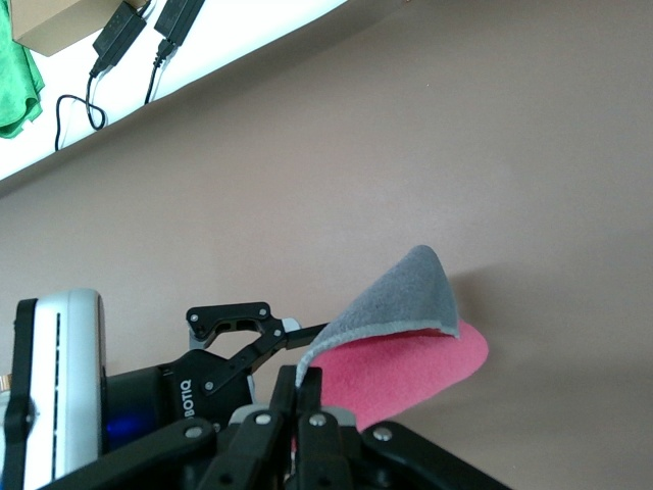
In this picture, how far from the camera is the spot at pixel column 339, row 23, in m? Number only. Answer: 0.578
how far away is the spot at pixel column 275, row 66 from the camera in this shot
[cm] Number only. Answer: 61.7
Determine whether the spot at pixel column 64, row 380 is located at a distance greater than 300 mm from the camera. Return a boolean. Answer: False
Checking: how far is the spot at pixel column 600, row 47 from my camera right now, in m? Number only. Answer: 0.445
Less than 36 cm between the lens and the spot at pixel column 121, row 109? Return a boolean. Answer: False
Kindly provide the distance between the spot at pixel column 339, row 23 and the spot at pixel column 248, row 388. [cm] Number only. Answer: 52.5
